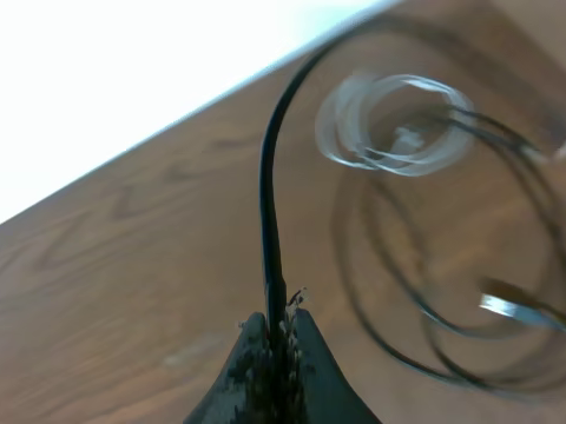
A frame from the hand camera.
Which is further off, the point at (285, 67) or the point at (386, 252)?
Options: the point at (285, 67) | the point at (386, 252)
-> the point at (285, 67)
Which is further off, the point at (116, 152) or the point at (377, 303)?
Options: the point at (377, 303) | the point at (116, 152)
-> the point at (116, 152)
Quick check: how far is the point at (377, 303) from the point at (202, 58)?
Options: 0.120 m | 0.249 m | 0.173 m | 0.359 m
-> 0.359 m
